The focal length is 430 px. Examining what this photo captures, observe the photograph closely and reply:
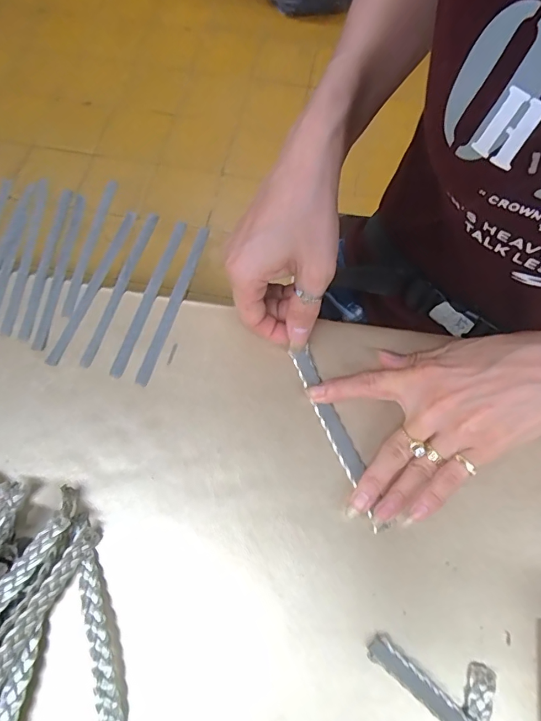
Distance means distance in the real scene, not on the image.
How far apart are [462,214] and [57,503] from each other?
0.981 ft

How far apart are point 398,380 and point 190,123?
1.330m

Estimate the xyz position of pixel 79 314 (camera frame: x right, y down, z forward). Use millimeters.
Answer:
(-143, -35, 325)

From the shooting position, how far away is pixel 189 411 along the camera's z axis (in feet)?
0.989

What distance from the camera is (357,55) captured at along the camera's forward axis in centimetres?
26.6

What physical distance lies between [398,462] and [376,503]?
3.1 centimetres

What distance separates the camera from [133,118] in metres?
1.310

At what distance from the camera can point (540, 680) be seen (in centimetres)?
24.6

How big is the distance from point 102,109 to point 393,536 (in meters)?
1.489

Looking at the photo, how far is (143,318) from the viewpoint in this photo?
32.4 centimetres

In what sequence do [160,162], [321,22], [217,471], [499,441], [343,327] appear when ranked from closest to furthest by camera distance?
[499,441]
[217,471]
[343,327]
[160,162]
[321,22]

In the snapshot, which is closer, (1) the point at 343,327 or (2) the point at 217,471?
(2) the point at 217,471

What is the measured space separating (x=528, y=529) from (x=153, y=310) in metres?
0.296

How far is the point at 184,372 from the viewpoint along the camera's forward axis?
1.014 ft

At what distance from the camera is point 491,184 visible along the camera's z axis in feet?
0.616

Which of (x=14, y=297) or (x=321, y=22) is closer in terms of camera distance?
(x=14, y=297)

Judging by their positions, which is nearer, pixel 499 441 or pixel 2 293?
pixel 499 441

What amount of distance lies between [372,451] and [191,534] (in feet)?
0.427

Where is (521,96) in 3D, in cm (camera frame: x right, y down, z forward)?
(9.5, -10.0, 16.4)

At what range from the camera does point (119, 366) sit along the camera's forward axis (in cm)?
31.1

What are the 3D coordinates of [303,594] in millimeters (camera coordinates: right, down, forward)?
(20, 142, 263)

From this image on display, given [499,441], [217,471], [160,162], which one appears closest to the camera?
[499,441]

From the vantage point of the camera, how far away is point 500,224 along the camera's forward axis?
0.696 ft
